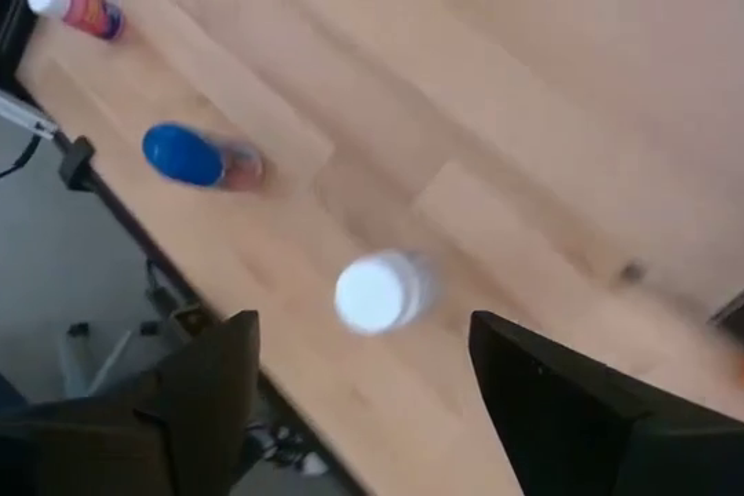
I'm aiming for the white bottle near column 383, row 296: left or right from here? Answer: Confirmed: right.
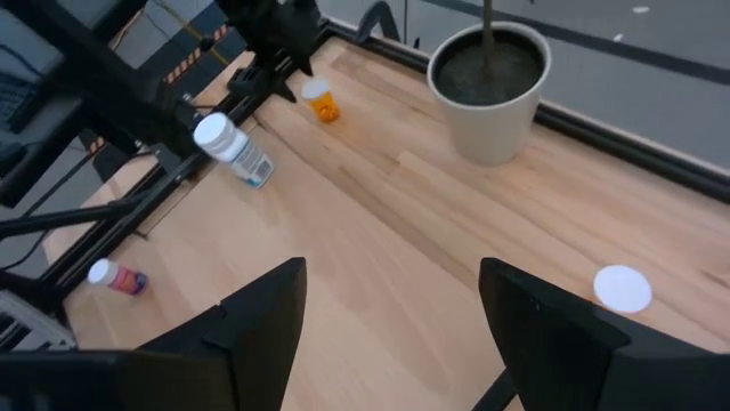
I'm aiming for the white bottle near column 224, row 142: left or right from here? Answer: Confirmed: left.
